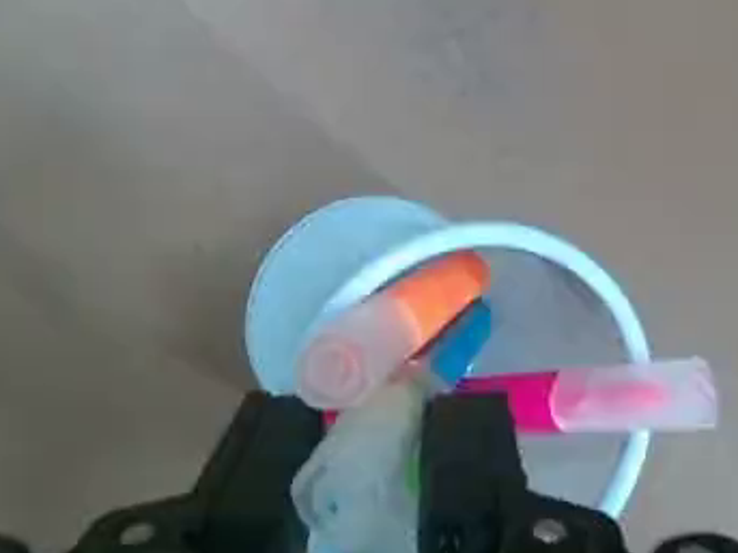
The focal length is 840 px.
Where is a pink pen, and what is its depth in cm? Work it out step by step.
Pixel: (668, 392)
Edge pixels: (585, 369), (587, 432)
Size in pixels = √((587 − 585)² + (432 − 369)²) = 63 px
Physical size ≈ 1.4 cm
Depth = focal length × physical size / size in pixels = 840 × 1.4 / 63 = 18.7 cm
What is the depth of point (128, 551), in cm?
9.7
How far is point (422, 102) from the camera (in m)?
0.271
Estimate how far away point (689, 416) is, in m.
0.179
